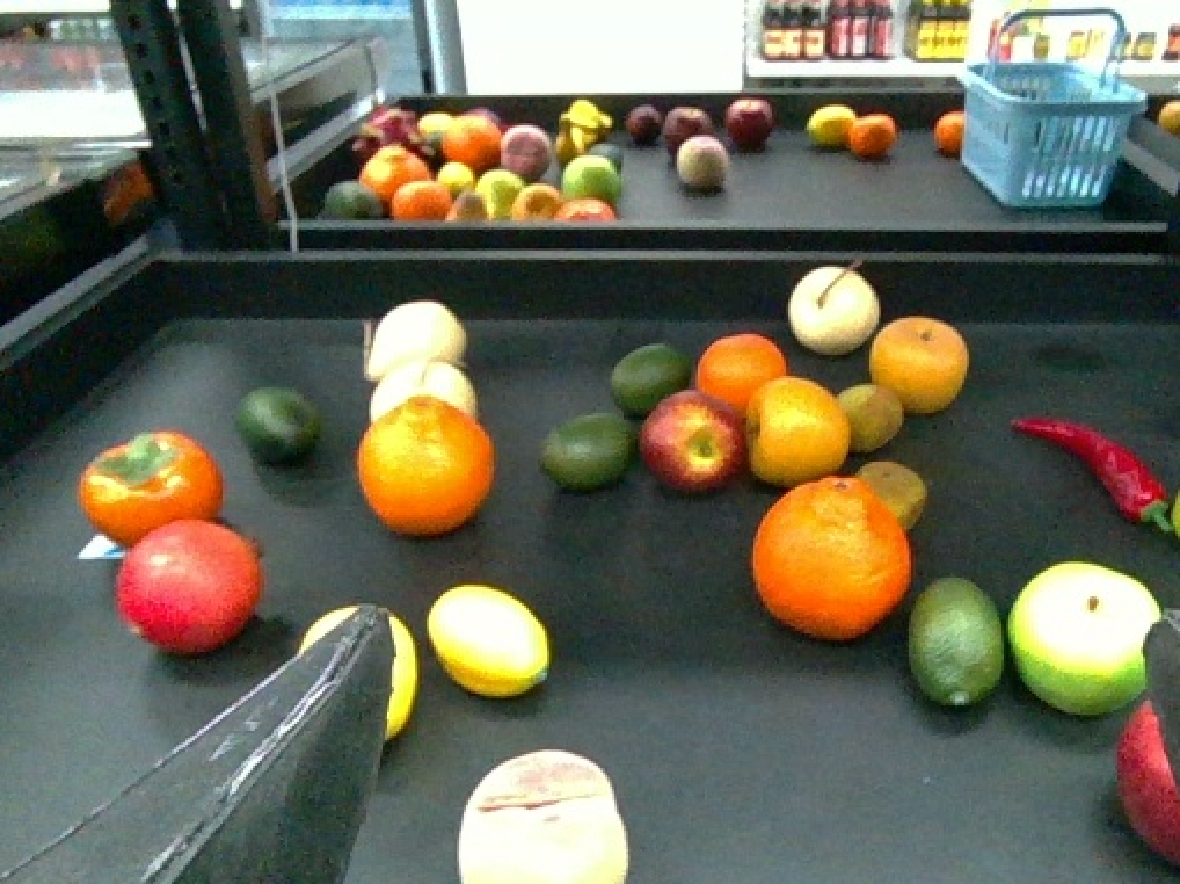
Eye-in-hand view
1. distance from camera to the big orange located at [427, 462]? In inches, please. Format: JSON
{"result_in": 26.2}
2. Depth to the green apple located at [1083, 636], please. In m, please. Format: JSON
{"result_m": 0.523}
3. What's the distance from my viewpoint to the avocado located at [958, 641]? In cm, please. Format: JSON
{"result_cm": 53.8}
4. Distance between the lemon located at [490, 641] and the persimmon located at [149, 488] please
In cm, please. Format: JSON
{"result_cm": 29.1}
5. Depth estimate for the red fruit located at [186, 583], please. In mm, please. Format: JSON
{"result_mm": 558}
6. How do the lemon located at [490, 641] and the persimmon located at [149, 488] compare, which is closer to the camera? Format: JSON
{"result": "lemon"}
